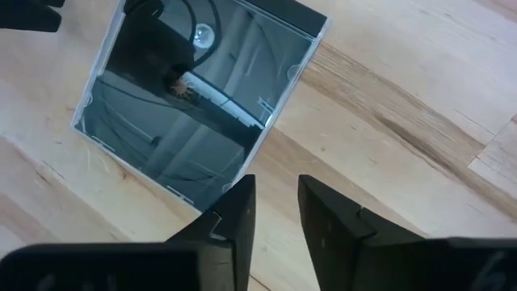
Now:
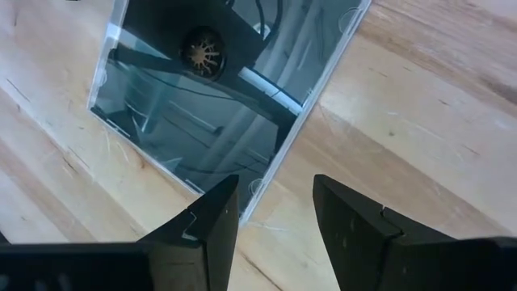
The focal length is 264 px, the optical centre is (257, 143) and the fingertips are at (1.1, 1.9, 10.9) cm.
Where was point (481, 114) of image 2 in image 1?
[375, 136]
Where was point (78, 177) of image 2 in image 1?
[52, 188]
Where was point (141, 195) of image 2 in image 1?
[121, 202]
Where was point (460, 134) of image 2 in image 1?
[365, 149]
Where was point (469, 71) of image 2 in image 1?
[367, 109]
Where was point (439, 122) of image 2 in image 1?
[352, 141]
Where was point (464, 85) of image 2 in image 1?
[365, 117]
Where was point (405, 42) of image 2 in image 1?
[329, 87]
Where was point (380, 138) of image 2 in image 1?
[315, 152]
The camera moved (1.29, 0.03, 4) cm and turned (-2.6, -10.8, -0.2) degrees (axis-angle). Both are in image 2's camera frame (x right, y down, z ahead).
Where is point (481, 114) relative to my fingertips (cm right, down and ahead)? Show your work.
In image 1: (375, 136)
Lens distortion: small
Corrected for the turn = (375, 136) rotated by (2.6, 10.8, 0.2) degrees = (441, 123)
Shift in x = 441 − 481 = -40 px
Pixels from centre = 441 − 257 = 184 px
Depth = (focal length × move right − pixels from centre × move ahead) / shift = (264 × 1.29 − 184 × 4) / (-40) = (340.56 − 736) / (-40) = -395.44 / (-40) = 9.9 cm
Right of the camera ≈ 8.6 cm
Down from the camera ≈ -1.1 cm
Offset = (right, down, depth) − fingertips = (8.6, -1.1, 9.9) − (1.1, 1.9, 10.9) = (7.5, -3.0, -1.0) cm
Would closing now pinch that exact spot? no
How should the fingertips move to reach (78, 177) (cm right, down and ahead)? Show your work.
In image 1: (52, 188)
Lens distortion: small
Corrected for the turn = (52, 188) rotated by (2.6, 10.8, 0.2) degrees = (123, 171)
Shift in x = 123 − 78 = 45 px
Pixels from centre = 123 − 257 = -134 px
Depth = (focal length × move right − pixels from centre × move ahead) / shift = (264 × 1.29 − (-134) × 4) / 45 = (340.56 − (-536)) / 45 = 876.56 / 45 = 19.5 cm
Right of the camera ≈ -13.4 cm
Down from the camera ≈ 2.6 cm
Offset = (right, down, depth) − fingertips = (-13.4, 2.6, 19.5) − (1.1, 1.9, 10.9) = (-14.5, 0.7, 8.6) cm
Would closing now pinch that exact spot? no
